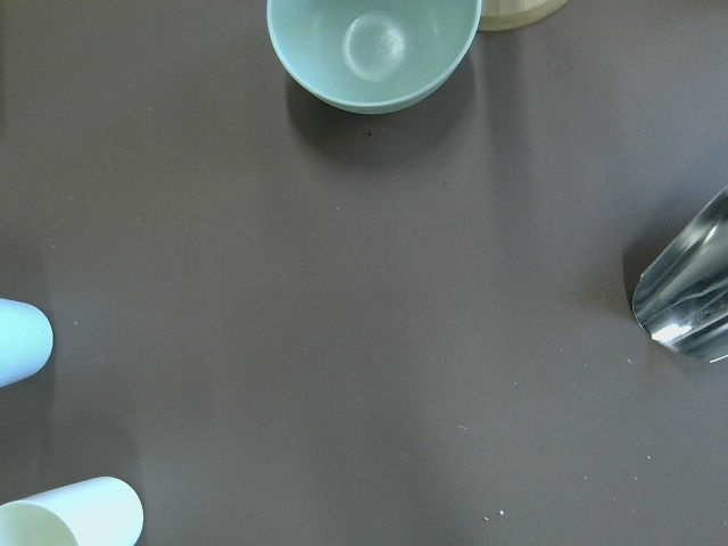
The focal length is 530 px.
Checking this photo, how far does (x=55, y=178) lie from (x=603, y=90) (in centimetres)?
41.0

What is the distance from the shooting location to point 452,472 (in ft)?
1.17

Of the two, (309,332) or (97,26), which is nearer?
(309,332)

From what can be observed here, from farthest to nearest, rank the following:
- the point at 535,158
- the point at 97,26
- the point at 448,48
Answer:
the point at 97,26 > the point at 535,158 > the point at 448,48

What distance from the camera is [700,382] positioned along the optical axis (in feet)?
1.12

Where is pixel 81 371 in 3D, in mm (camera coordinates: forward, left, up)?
(392, 212, -75)

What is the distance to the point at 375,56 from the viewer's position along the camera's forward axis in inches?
14.75

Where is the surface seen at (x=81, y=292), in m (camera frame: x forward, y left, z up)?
(0.396, 0.214, -0.016)

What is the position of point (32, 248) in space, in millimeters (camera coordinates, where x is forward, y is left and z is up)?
(404, 256, 18)

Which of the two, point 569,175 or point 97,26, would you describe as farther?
point 97,26

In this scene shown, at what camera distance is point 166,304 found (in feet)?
1.27

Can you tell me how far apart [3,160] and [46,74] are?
76 mm

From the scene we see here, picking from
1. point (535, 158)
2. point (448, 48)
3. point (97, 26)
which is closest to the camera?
point (448, 48)

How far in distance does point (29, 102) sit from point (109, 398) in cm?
24.1

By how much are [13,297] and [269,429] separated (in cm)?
22.4

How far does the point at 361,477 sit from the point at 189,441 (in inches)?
4.96

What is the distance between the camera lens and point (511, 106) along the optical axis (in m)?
0.37

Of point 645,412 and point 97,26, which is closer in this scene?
point 645,412

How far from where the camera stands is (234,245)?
0.39 meters

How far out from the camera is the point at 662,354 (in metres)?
0.35

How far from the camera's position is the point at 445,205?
14.56 inches

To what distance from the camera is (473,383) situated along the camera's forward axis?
0.36 metres

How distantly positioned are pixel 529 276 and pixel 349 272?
0.12 metres
